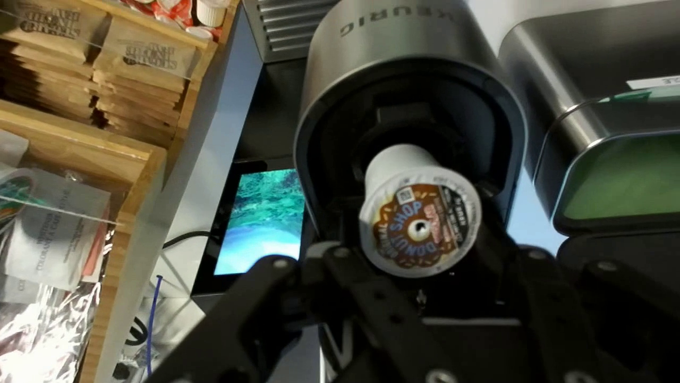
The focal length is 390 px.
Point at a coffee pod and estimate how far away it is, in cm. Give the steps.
Location: (421, 208)
Edge pixels: (363, 204), (480, 222)
Size in the image = √((480 - 363)² + (222 - 204)²) = 118 px
Real size ≈ 4.8 cm
Distance from the camera = focal length · real size / size in the image = 390 · 4.8 / 118 = 15.9 cm
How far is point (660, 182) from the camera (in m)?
0.372
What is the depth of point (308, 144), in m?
0.198
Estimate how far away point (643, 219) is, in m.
0.375
